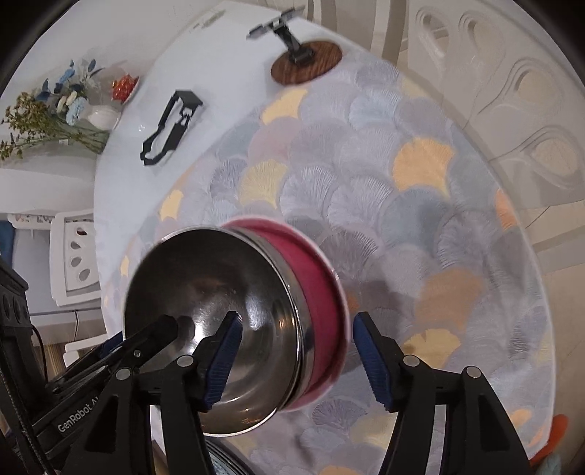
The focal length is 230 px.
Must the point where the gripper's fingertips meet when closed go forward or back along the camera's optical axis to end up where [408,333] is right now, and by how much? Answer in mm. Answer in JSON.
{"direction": "forward", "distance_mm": 25}

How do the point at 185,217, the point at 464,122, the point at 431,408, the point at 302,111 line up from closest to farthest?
the point at 431,408 < the point at 464,122 < the point at 302,111 < the point at 185,217

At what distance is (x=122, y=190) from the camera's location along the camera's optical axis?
396mm

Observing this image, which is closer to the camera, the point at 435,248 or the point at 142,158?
the point at 435,248

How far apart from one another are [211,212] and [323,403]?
237mm

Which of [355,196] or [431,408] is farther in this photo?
[355,196]

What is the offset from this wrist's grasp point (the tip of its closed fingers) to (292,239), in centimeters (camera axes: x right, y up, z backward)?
(-0.2, 4.6, -0.2)

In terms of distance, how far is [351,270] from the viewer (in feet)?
0.58

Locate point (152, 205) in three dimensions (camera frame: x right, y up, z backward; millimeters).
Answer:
(-238, 83, -317)

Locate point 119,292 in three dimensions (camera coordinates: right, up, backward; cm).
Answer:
(-37.4, -7.9, -36.9)

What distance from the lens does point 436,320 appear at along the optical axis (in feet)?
0.47

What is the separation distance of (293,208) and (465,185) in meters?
0.15

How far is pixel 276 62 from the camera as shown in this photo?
0.711ft

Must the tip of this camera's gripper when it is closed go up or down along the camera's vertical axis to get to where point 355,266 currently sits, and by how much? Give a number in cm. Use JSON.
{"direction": "up", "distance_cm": 2.8}

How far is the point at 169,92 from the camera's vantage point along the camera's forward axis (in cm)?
34.6

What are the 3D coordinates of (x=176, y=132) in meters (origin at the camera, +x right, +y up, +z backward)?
(-0.186, 0.195, -0.283)

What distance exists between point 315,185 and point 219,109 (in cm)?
21.4

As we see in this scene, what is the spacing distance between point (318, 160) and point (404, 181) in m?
0.08

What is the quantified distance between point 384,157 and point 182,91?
1.212 feet

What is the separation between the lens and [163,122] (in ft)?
1.07

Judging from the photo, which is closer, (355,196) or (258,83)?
(355,196)

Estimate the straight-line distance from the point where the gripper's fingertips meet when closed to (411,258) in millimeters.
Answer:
99

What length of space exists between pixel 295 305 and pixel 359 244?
0.317 ft

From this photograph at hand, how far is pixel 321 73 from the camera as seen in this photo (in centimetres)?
18.8

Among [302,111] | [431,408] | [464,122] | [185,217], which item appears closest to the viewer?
[431,408]

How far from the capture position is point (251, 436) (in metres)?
0.21

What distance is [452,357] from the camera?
13.5 cm
